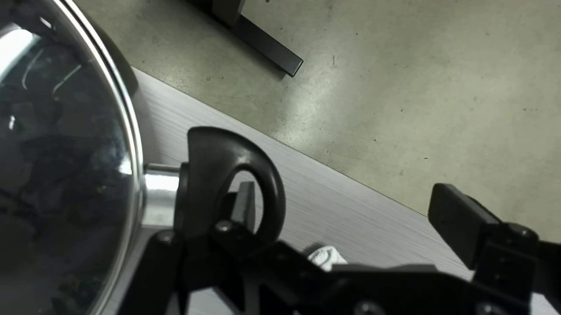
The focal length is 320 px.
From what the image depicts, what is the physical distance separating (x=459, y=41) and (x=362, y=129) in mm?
583

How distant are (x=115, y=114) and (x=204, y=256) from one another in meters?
0.09

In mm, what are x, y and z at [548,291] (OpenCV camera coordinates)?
(96, 48, 115)

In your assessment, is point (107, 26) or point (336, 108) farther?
point (336, 108)

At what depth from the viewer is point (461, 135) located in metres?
1.47

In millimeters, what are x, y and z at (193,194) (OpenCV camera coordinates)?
(-45, 19, 168)

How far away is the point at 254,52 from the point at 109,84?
110.3 centimetres

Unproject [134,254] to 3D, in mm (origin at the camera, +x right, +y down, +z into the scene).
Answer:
(-119, 79, 262)

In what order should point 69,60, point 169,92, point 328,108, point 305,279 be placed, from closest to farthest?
1. point 305,279
2. point 69,60
3. point 169,92
4. point 328,108

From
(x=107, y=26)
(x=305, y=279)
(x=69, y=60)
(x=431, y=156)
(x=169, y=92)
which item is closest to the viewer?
(x=305, y=279)

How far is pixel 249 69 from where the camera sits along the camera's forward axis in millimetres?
1206

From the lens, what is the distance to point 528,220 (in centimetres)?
161.2

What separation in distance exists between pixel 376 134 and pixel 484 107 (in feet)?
1.80

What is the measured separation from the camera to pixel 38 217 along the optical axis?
0.561ft

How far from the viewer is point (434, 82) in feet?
4.58

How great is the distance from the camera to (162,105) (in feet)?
0.83

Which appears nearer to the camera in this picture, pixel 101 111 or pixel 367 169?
pixel 101 111

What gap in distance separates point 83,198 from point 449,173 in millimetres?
1585

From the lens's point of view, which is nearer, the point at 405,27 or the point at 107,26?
the point at 107,26

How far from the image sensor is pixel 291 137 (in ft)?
4.22

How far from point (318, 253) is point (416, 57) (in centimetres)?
130.5

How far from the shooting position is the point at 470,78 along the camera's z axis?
1.44 m

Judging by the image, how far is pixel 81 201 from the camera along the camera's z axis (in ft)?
0.56
